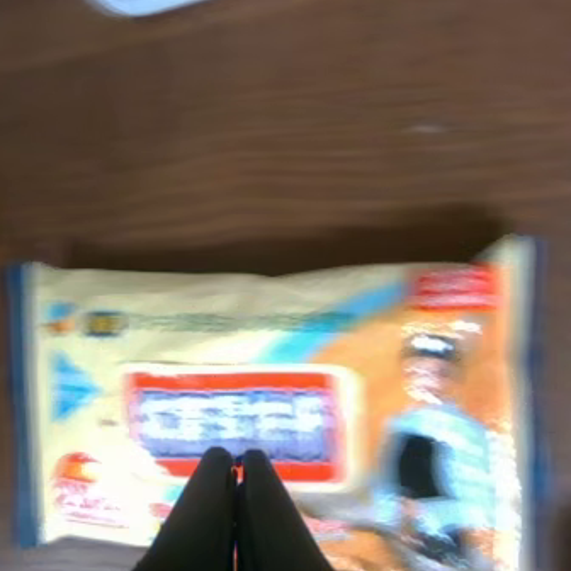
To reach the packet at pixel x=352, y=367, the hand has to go right.
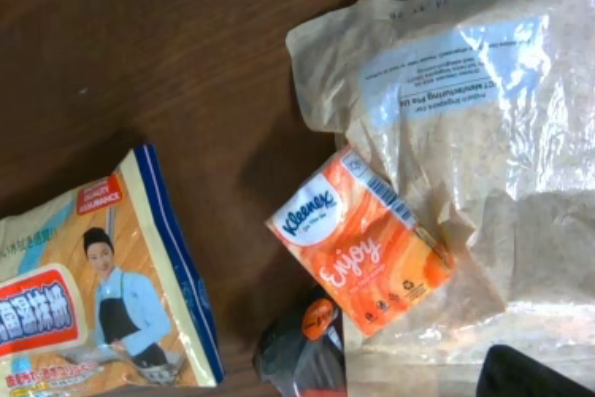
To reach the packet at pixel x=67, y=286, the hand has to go left.
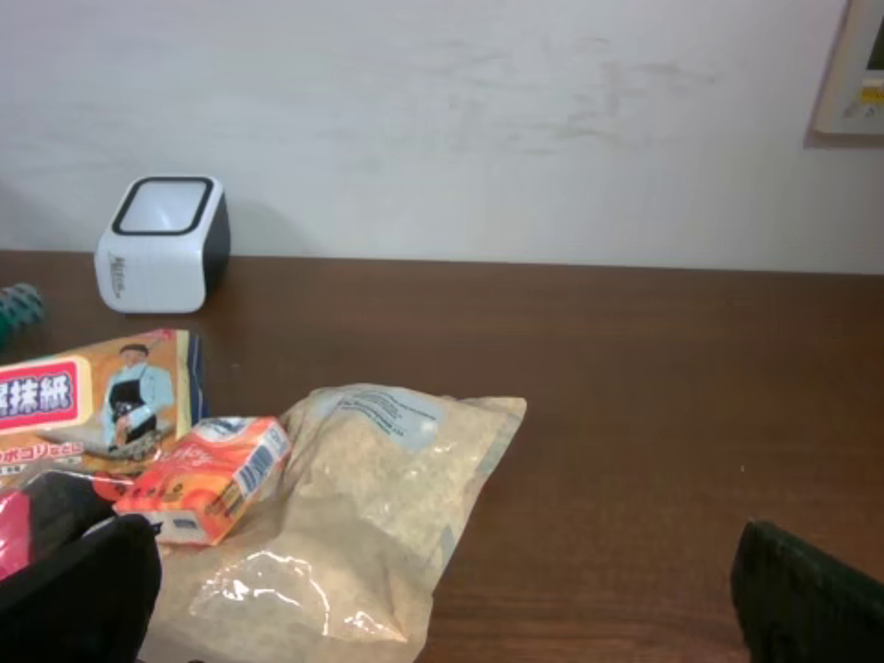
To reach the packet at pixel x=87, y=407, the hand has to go left.
